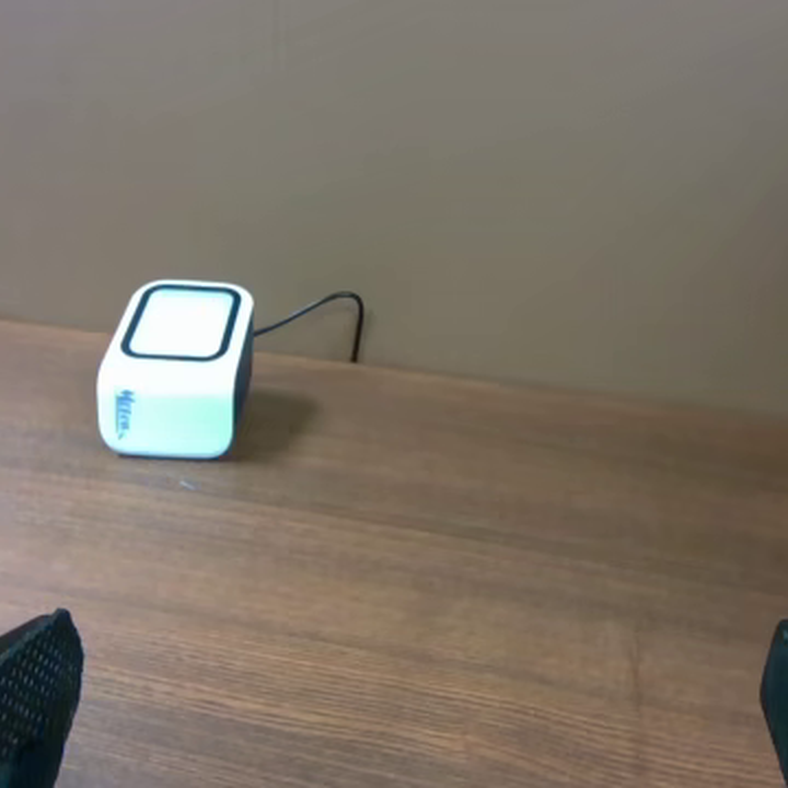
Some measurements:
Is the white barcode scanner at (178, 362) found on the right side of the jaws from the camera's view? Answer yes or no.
no
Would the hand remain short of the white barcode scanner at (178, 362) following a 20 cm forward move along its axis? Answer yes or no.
yes
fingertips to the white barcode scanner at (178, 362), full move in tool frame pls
16.4 cm to the left, 10.6 cm down, 36.3 cm forward
